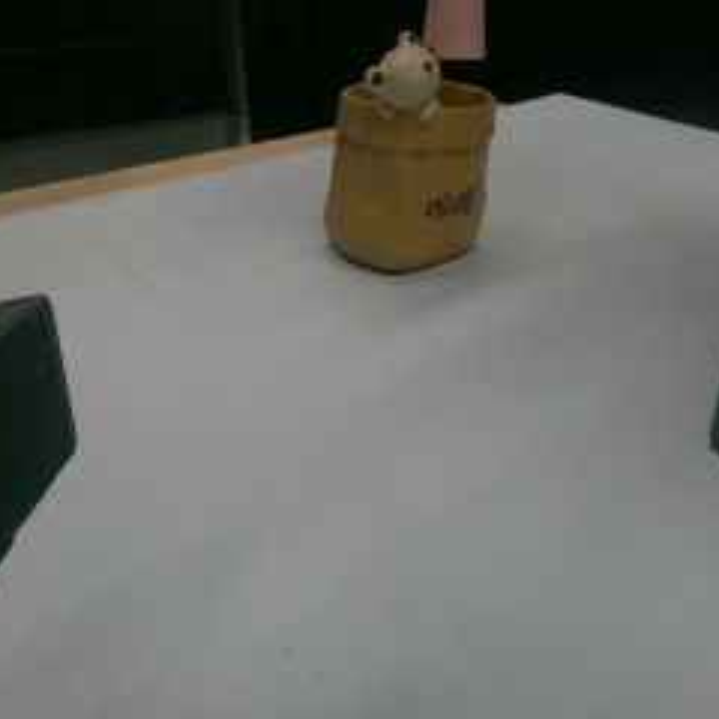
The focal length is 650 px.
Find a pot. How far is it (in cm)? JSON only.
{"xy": [408, 178], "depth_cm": 30.3}
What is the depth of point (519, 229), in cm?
38.0
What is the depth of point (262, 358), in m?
0.263
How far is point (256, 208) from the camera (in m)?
0.397
